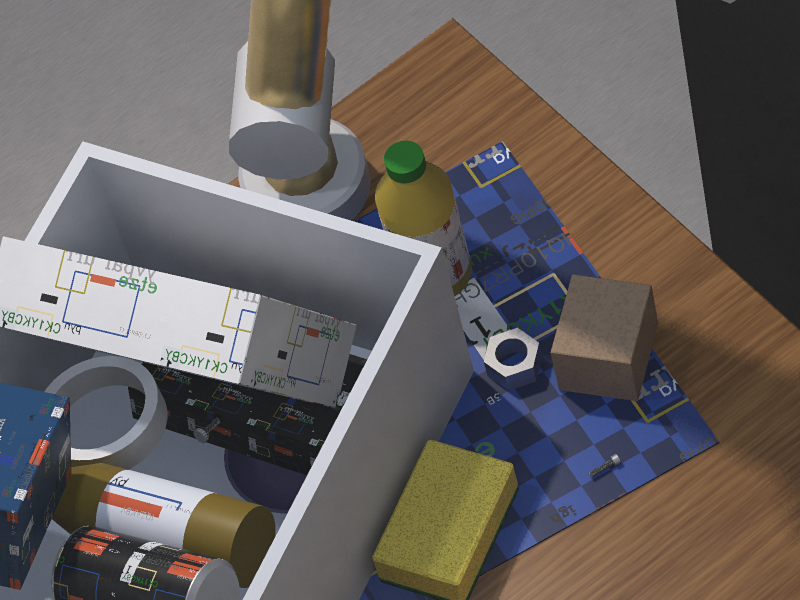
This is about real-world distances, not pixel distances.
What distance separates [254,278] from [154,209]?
0.309 ft

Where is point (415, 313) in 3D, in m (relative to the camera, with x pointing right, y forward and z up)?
(0.011, 2.544, -0.010)

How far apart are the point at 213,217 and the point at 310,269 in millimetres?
82

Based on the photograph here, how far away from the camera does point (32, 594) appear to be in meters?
2.645

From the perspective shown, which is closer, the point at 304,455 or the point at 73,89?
the point at 304,455

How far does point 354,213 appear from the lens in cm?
278.3

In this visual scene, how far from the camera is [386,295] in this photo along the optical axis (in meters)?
2.630

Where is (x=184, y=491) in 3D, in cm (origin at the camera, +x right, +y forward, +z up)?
(-15.4, 252.1, -13.7)

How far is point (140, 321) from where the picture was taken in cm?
250.4

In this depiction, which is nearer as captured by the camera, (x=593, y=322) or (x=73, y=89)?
(x=593, y=322)

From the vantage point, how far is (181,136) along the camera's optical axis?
12.110ft

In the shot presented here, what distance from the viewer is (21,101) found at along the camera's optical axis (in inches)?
147.64

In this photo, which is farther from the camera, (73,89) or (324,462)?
(73,89)

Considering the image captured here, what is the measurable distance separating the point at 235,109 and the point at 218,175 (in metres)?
0.961

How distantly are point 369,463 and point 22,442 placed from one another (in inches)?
9.97

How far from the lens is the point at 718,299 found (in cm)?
269.9

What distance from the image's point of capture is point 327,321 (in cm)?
257.1
